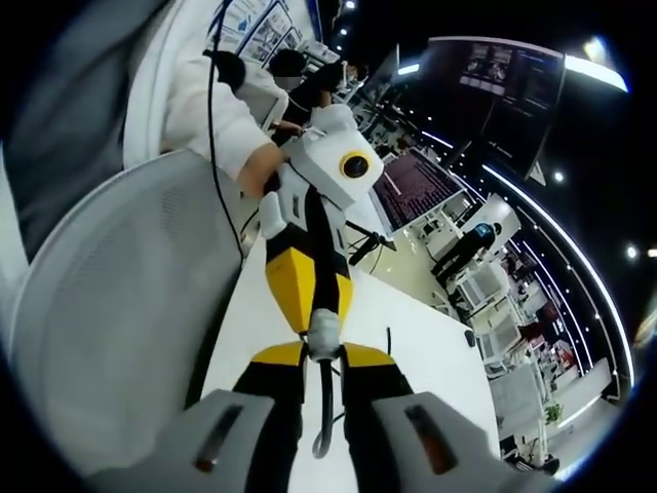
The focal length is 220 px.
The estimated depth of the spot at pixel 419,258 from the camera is 342.4 cm.
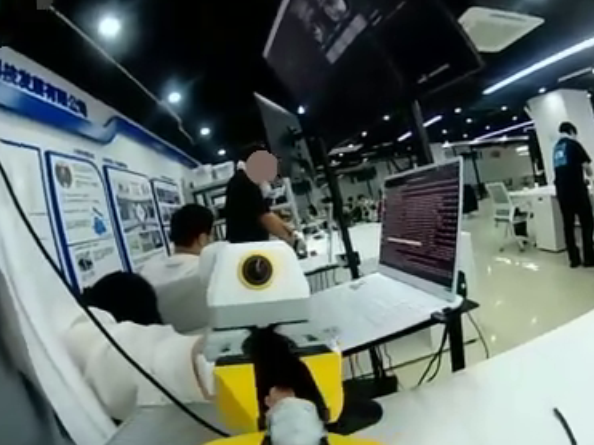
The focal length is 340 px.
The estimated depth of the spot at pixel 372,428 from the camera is 45.7 cm.
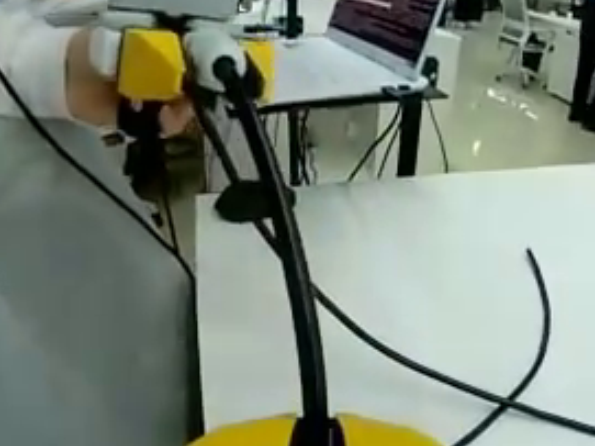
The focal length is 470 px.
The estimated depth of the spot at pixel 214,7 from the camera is 23.2 cm.
